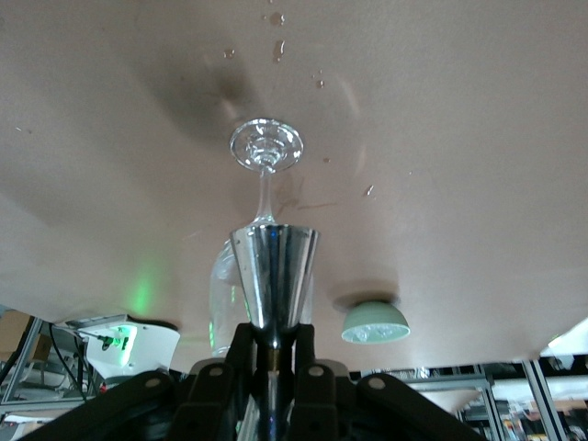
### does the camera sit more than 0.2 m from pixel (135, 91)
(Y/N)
Y

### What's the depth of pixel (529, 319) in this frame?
0.829 m

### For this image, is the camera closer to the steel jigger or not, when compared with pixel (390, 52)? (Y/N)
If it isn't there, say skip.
Y

